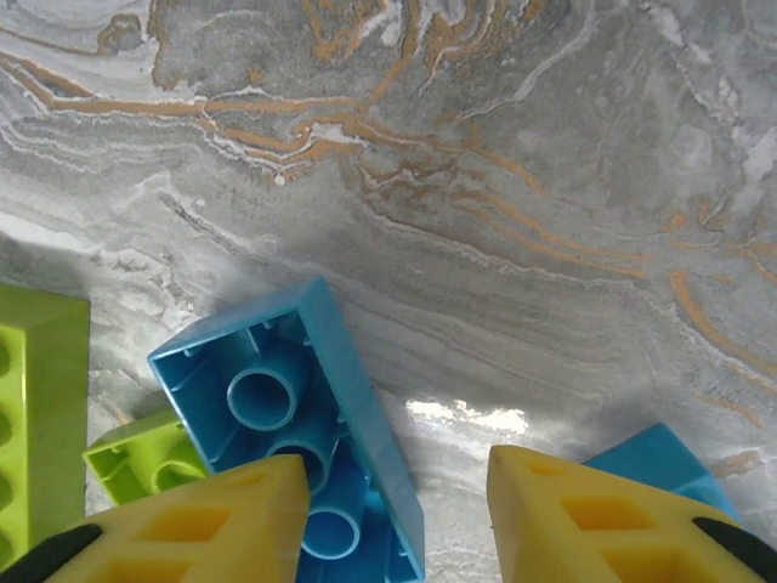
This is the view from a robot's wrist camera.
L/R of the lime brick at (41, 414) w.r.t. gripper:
Left
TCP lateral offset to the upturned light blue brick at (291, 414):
2 centimetres to the left
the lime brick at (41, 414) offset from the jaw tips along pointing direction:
1 centimetre
